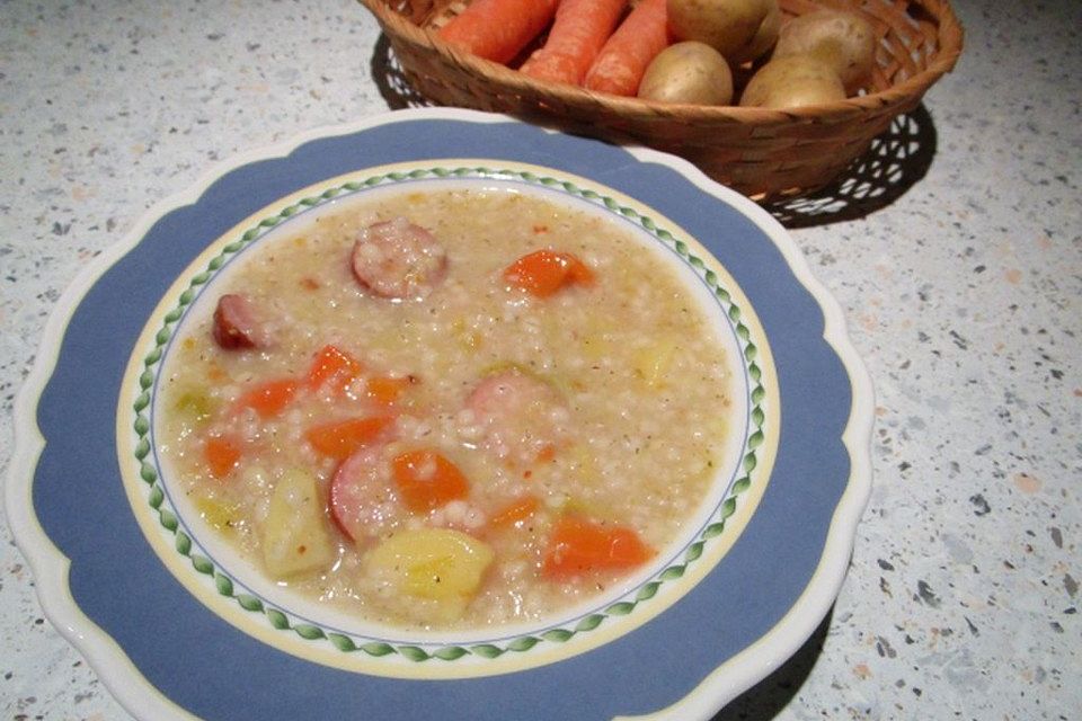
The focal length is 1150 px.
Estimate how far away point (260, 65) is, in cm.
50.5
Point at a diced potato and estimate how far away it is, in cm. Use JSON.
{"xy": [434, 567], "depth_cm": 29.5}
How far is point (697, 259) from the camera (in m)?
0.369
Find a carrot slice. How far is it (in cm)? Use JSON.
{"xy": [591, 549], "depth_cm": 30.1}
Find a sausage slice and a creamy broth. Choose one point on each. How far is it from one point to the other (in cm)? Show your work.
Sausage slice: pixel (398, 259), depth ≈ 36.5 cm
Creamy broth: pixel (450, 409), depth ≈ 33.2 cm
Difference across the image ≈ 5.0 cm
Depth difference = 36.5 - 33.2 = 3.3 cm
Distance = sqrt(difference across the image^2 + depth difference^2) = sqrt(5.0^2 + 3.3^2) = 6.0 cm
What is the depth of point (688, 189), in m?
0.385
